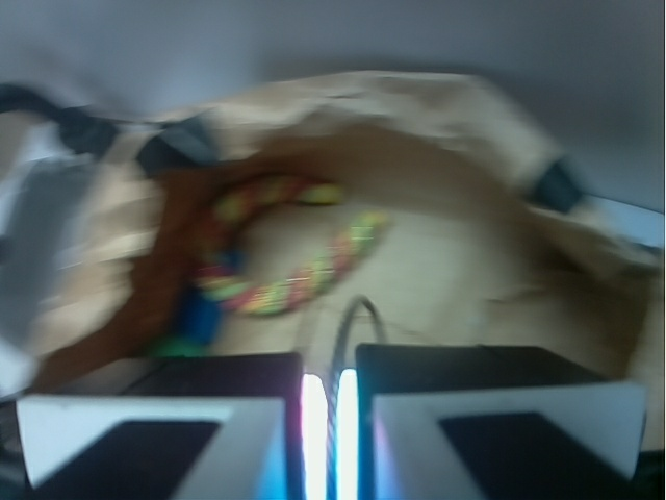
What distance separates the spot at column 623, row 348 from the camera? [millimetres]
152 mm

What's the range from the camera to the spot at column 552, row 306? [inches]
7.3 in

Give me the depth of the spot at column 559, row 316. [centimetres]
18.4 cm

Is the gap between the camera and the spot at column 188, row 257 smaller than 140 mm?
no

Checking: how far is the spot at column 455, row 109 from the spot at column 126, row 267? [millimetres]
142 mm

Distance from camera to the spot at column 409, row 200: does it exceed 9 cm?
yes

